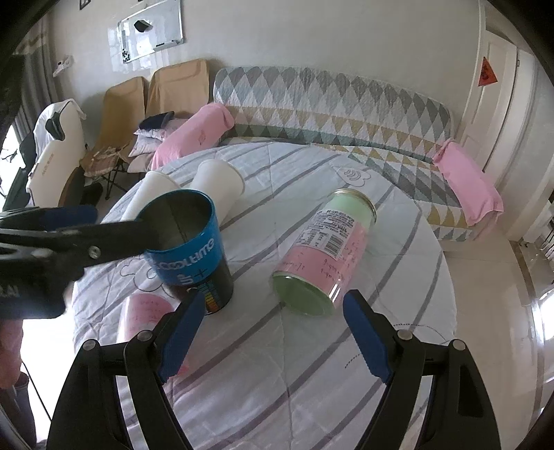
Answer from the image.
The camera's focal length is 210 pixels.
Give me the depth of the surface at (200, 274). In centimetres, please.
14.9 centimetres or so.
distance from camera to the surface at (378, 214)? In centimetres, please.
The depth is 28.5 centimetres.
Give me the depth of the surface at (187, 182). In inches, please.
Roughly 13.1 inches from the viewpoint.
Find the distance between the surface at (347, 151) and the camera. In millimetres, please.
That's 1082 millimetres.
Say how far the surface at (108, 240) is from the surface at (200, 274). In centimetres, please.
About 8.2 centimetres apart.
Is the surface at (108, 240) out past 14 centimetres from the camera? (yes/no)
No
